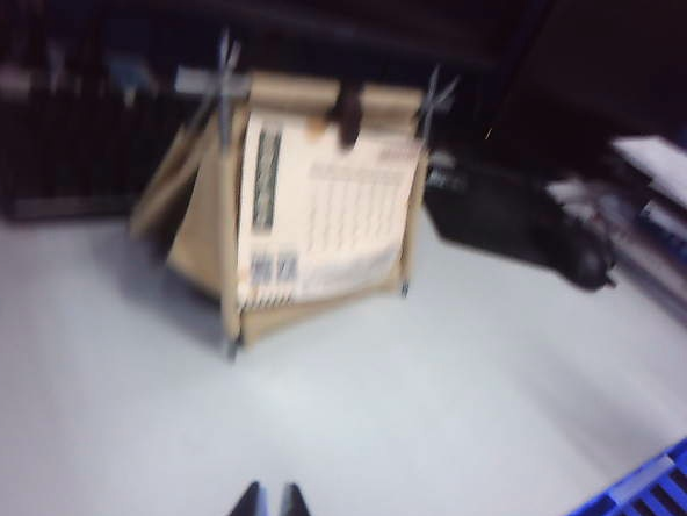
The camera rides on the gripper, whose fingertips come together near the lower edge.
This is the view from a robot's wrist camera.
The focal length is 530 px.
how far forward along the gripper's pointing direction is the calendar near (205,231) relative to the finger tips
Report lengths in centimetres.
22.2

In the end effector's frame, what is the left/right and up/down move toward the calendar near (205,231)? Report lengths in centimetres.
6.4 to the left and 4.7 down

